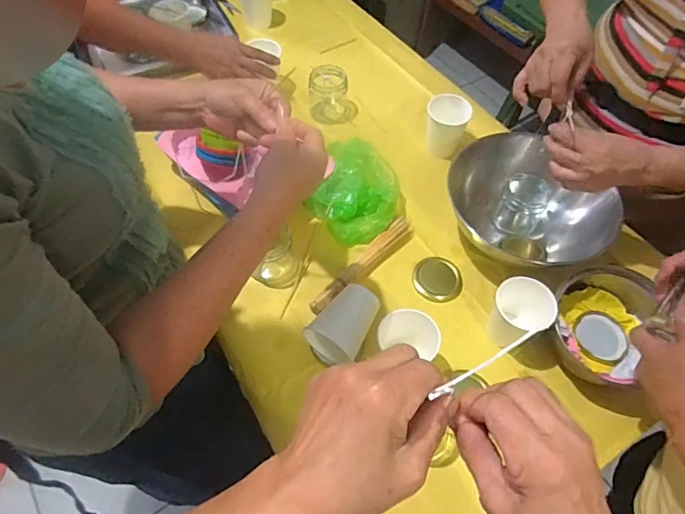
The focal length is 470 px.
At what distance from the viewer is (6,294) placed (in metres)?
0.254

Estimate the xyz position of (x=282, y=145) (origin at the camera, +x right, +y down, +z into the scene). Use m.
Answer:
(-0.057, -0.106, 0.449)

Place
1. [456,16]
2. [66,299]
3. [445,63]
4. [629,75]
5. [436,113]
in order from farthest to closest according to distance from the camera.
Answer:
[445,63] > [456,16] > [436,113] > [629,75] > [66,299]

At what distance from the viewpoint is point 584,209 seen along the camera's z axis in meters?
0.662

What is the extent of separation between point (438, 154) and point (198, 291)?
20.37 inches

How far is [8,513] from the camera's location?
1029 mm

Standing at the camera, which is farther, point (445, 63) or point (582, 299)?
point (445, 63)

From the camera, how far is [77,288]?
1.309 ft

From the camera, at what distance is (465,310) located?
66.5 centimetres

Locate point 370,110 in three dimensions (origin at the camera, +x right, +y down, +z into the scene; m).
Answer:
(0.051, -0.267, 0.857)

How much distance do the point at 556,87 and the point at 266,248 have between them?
0.403m

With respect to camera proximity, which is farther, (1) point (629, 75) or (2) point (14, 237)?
(1) point (629, 75)

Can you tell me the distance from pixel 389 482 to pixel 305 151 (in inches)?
12.12

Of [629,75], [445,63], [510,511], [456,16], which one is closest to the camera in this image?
[510,511]

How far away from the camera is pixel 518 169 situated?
650 mm

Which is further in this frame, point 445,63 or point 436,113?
point 445,63

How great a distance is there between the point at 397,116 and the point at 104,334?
66.2 cm

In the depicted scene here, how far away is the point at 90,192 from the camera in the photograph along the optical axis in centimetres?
34.3

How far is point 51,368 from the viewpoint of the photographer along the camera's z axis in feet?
0.938

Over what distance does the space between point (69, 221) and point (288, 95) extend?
0.593 m

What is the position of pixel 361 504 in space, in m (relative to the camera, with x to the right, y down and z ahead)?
(0.010, 0.131, 0.249)

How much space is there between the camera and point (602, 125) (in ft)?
2.198
